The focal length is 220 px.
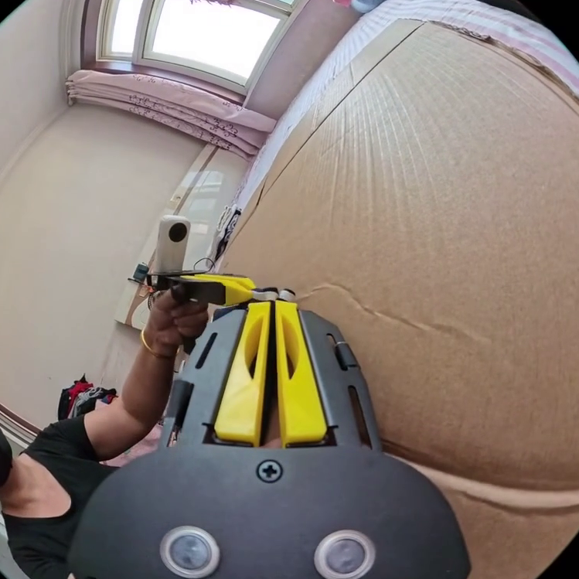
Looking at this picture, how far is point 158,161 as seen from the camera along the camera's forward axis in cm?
196.5

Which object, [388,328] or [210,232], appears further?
[210,232]

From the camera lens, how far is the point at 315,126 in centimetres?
46.6

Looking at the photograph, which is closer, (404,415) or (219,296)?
(404,415)

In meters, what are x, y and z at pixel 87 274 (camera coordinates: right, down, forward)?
(-1.855, -0.179, 1.462)

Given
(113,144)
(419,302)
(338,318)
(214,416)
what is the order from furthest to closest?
(113,144) → (338,318) → (419,302) → (214,416)

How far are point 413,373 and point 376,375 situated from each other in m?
0.03

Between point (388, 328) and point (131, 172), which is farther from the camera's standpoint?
point (131, 172)

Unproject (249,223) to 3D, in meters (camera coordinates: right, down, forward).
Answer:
(-0.149, -0.253, 0.795)

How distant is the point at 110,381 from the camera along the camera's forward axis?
4.504ft

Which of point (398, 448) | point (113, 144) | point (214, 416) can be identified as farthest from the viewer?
point (113, 144)

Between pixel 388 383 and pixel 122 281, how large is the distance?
217.7 cm

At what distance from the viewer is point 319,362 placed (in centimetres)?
8.2

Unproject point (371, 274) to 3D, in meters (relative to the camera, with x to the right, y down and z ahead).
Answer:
(0.060, -0.012, 0.154)

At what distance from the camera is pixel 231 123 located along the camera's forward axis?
2.01 m

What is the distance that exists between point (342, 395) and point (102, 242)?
2402 millimetres

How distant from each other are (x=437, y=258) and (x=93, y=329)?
2.25 m

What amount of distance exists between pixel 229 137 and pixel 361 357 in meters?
2.80

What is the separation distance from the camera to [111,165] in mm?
1698

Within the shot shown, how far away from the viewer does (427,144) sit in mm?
133

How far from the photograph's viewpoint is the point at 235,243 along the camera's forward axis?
0.94 metres

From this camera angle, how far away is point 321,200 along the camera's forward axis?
27.9 centimetres

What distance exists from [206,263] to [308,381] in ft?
5.49
